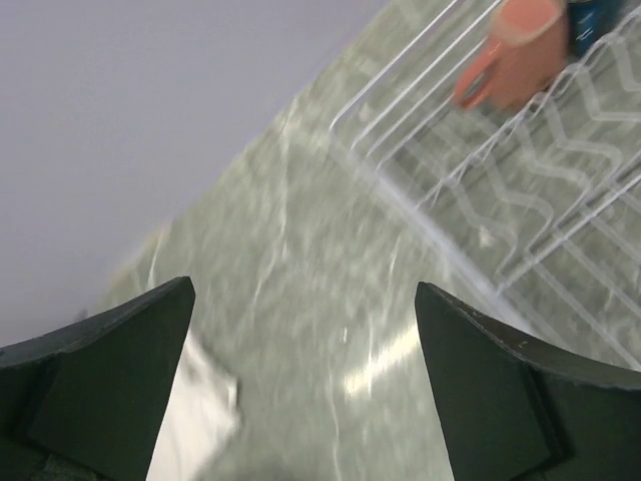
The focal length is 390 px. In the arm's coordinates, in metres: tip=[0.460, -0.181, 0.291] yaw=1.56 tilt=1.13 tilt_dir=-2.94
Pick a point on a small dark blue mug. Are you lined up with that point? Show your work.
Small dark blue mug: pixel (593, 17)
Spot straight below the gripper: (426, 313)
Gap right in the picture ≈ 0.155 m
Gap up in the picture ≈ 0.235 m
Picture right, in the arm's axes = (cos(yaw), sin(yaw)) = (cos(1.56), sin(1.56)) = (0.011, 1.000)
Picture up, in the arm's axes = (-sin(yaw), cos(yaw)) = (-1.000, 0.011)
Move = gap right * picture right + gap up * picture up = 0.155 * (0.011, 1.000) + 0.235 * (-1.000, 0.011) = (-0.233, 0.158) m
Goal = tip + move = (0.460, -0.181) + (-0.233, 0.158) = (0.227, -0.023) m
Length of the move = sqrt((-0.233)^2 + 0.158^2) = 0.282 m
Lined up (within 0.02 m)? 0.282 >= 0.02, so no
